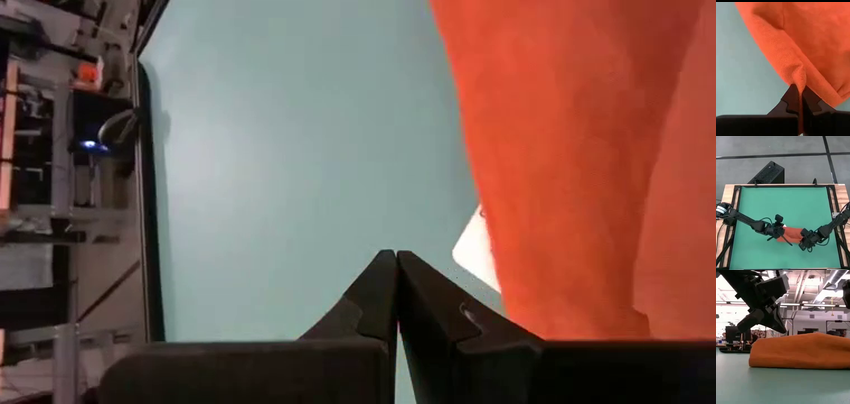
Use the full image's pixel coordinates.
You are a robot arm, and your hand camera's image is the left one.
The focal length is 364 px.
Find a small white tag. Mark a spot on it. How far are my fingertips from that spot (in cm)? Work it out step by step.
Where the fingertips would meet: at (395, 268), depth: about 11.0 cm
Small white tag: at (479, 249), depth: about 16.3 cm
Forward = object depth - fingertip depth = 16.3 - 11.0 = 5.3 cm
Right of the fingertips: about 4.3 cm
Down from the fingertips: about 0.1 cm
Distance = sqrt(forward^2 + right^2 + down^2) = sqrt(5.3^2 + 4.3^2 + 0.1^2) = 6.8 cm
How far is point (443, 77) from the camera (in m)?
0.182
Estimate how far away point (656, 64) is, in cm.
12.1
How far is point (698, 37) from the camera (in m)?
0.115
